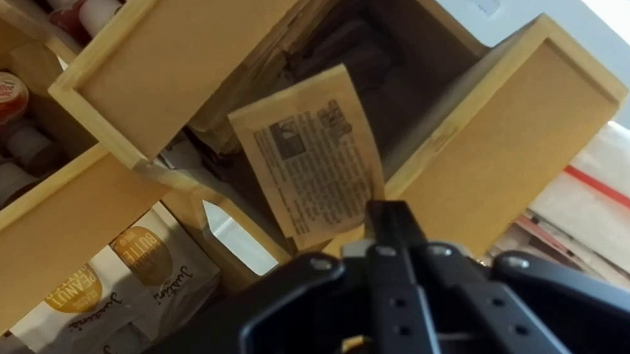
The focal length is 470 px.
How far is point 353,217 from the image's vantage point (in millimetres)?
184

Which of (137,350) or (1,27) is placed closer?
(1,27)

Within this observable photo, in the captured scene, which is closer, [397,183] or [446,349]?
[446,349]

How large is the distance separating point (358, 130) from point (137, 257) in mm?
214

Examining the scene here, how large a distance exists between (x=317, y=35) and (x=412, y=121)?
9.3 cm

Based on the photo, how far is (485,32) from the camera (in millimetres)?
2128

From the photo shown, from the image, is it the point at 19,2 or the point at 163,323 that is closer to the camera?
the point at 19,2

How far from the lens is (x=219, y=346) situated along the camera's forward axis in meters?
0.091

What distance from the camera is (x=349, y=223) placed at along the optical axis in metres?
0.184

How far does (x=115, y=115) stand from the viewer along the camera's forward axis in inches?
7.87

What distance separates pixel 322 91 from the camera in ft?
0.565

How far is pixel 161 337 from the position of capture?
33.3 centimetres

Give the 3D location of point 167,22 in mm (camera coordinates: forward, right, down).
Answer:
(198, -63, -66)

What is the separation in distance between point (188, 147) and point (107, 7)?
0.107m

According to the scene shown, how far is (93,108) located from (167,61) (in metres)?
0.038

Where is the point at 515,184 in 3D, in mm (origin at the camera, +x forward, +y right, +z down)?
(199, 84, 3)

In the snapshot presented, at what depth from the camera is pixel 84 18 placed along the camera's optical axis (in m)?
0.286

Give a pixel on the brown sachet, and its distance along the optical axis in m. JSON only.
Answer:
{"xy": [314, 161], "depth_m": 0.178}
